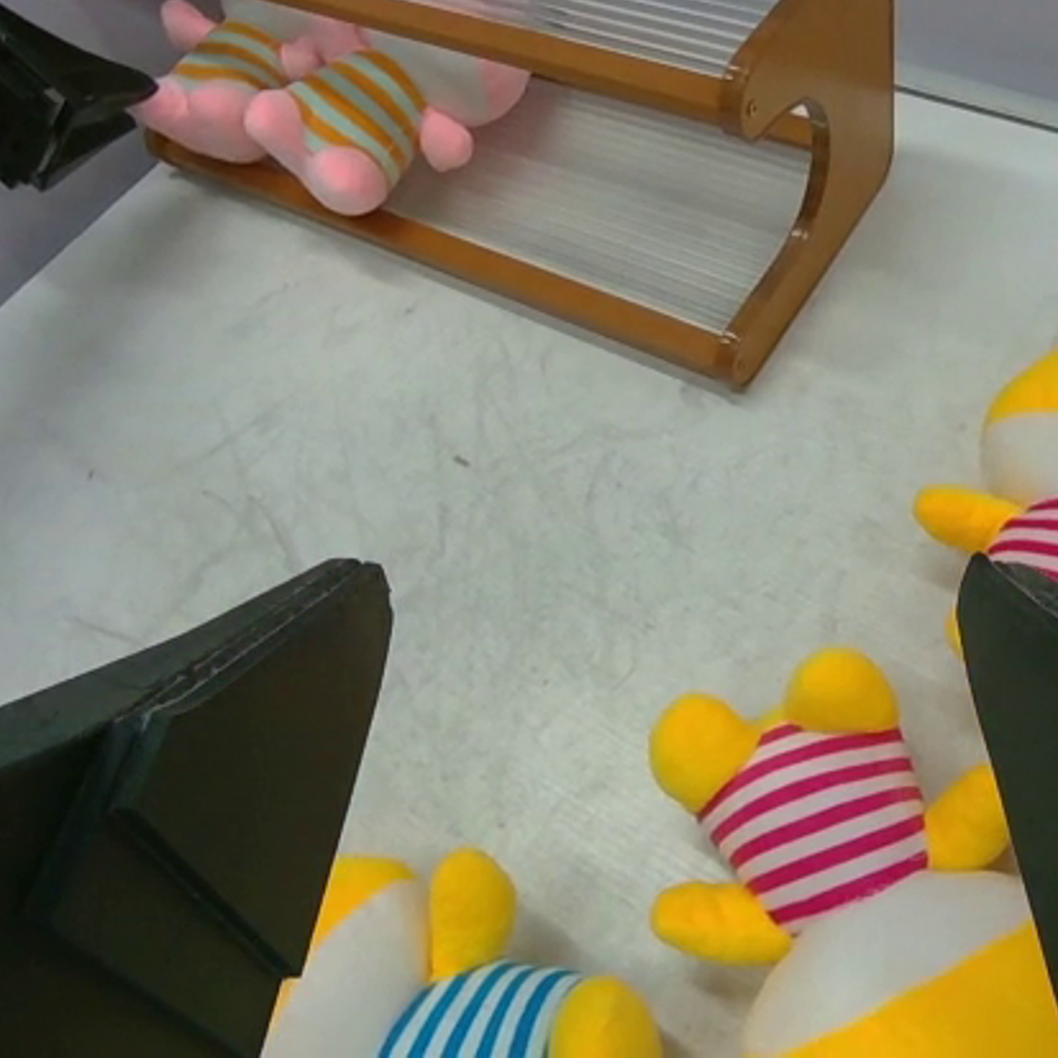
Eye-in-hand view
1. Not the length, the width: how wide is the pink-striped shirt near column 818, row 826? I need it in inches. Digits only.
2.9
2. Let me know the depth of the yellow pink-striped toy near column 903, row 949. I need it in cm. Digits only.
31.3
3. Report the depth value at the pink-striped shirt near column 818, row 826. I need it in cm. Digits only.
34.7
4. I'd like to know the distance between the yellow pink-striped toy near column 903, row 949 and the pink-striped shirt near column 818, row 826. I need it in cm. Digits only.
4.8
